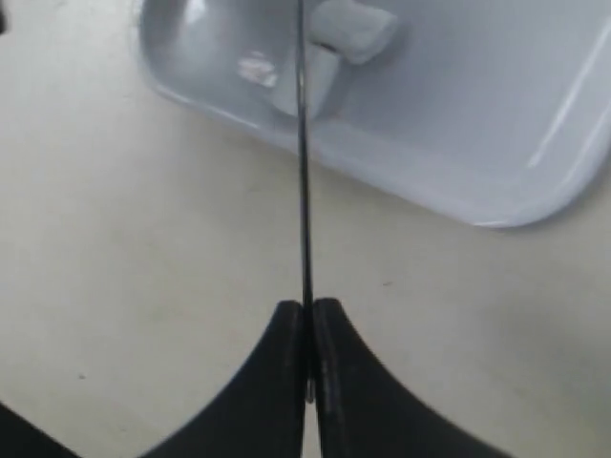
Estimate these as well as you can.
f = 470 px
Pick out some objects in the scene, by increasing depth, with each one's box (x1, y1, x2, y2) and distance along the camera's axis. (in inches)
1. grey plastic tray: [135, 0, 611, 227], 6.7 in
2. white block: [310, 0, 399, 65], 7.1 in
3. white block: [271, 44, 341, 118], 7.2 in

